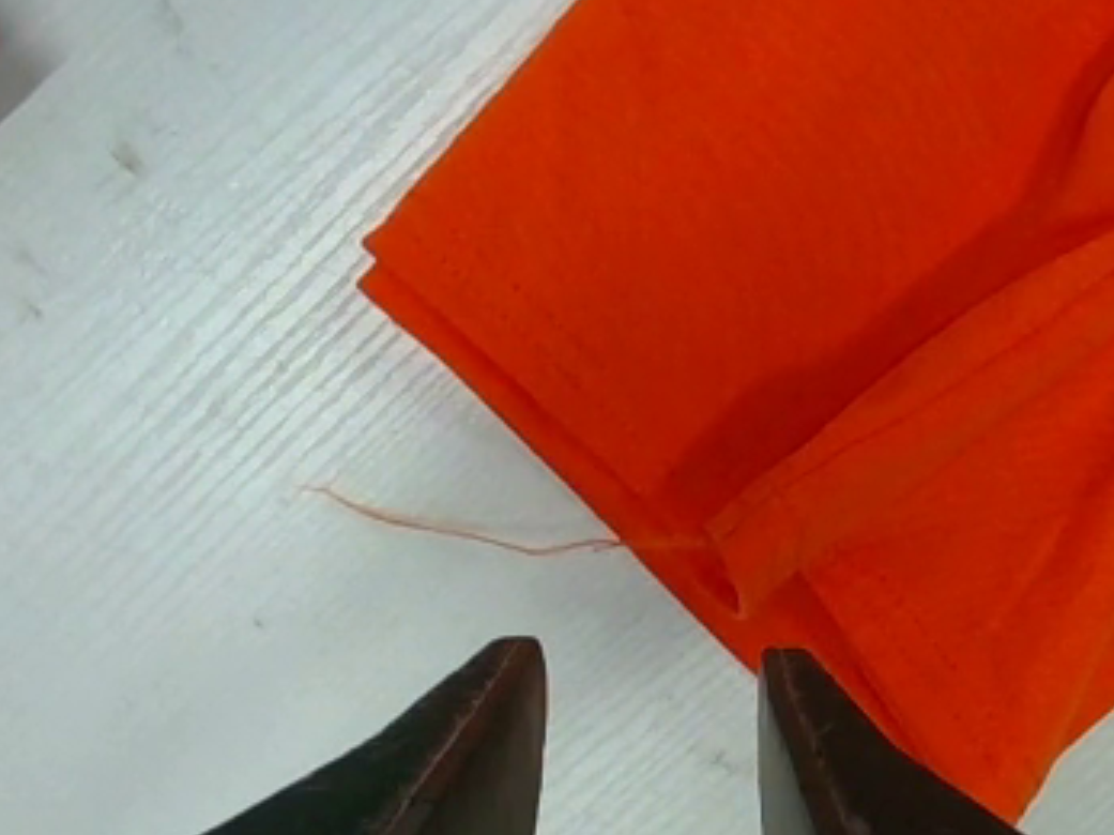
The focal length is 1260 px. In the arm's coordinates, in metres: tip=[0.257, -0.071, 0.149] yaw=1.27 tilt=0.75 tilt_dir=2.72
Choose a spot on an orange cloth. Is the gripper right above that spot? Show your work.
Orange cloth: pixel (1077, 146)
Spot straight below the gripper: (610, 527)
Offset right in the picture ≈ 0.097 m
Offset up in the picture ≈ 0.081 m
Picture right, in the arm's axes = (cos(yaw), sin(yaw)) = (cos(1.27), sin(1.27)) = (0.296, 0.955)
Picture up, in the arm's axes = (-sin(yaw), cos(yaw)) = (-0.955, 0.296)
Move = offset right × picture right + offset up × picture up = 0.097 × (0.296, 0.955) + 0.081 × (-0.955, 0.296) = (-0.049, 0.117) m
New position = tip + move = (0.257, -0.071) + (-0.049, 0.117) = (0.208, 0.046) m
Length of the move = √((-0.049)² + 0.117²) = 0.127 m
Lined up (within 0.02 m)? 0.127 ≥ 0.02, so no
